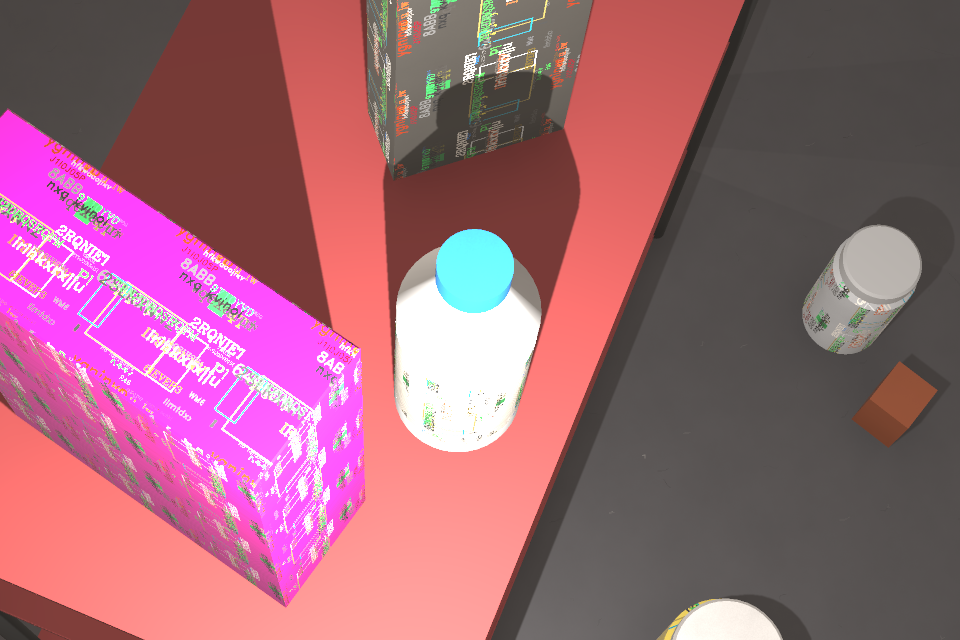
Input: How far into the scene is the spot at (244, 22), counting from the camera?
Output: approximately 0.88 m
Input: How much extra depth does the jar located at (862, 289) have over the bottle located at (464, 341)?
Output: approximately 0.54 m
Input: camera to the block located at (894, 404) distance pls
Output: approximately 1.27 m
